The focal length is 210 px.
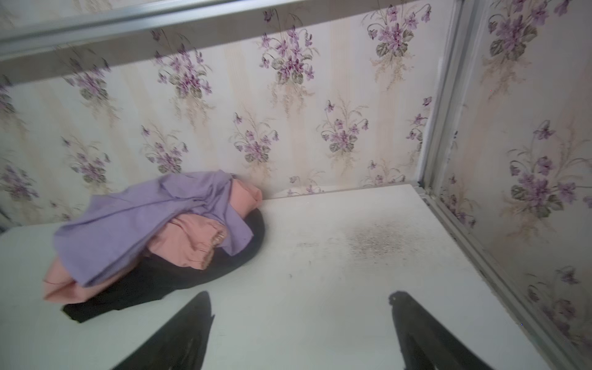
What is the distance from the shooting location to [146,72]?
45.0cm

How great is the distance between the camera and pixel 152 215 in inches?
15.01

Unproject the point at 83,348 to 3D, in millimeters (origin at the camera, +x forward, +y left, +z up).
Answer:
(307, 320, -228)

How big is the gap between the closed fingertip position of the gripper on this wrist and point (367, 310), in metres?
0.26

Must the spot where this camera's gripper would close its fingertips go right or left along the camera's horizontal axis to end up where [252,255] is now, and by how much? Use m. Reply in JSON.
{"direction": "left", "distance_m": 0.088}

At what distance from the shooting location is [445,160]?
1.623 feet

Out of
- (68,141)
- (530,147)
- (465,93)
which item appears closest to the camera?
(530,147)

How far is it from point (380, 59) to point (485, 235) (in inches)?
15.33

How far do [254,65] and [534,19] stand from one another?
447 millimetres

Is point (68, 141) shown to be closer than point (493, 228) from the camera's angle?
No

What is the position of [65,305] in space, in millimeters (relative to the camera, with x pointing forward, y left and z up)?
(339, 383, -186)

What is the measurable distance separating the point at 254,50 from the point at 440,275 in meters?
0.51

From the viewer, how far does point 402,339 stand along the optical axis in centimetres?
8.5

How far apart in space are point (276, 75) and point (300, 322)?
1.430 ft

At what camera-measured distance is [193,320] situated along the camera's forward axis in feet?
0.25

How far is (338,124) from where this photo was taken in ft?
1.63

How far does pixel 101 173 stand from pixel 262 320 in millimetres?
578

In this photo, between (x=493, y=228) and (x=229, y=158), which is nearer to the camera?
(x=493, y=228)

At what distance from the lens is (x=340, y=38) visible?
411 millimetres

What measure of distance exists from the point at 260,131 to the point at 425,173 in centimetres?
43.1

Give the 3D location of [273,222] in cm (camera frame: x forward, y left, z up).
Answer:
(47.0, 6.0, -8.3)

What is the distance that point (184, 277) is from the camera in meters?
0.35

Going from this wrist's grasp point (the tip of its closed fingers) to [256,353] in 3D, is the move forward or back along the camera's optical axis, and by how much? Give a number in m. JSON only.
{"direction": "forward", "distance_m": 0.181}

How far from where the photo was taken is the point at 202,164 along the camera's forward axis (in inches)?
21.47

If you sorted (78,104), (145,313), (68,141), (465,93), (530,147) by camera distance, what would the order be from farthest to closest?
(68,141) > (78,104) > (465,93) > (145,313) > (530,147)

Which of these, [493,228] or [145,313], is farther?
[493,228]

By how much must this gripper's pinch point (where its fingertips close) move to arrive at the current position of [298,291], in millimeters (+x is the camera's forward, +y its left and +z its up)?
(240, 1, -112)
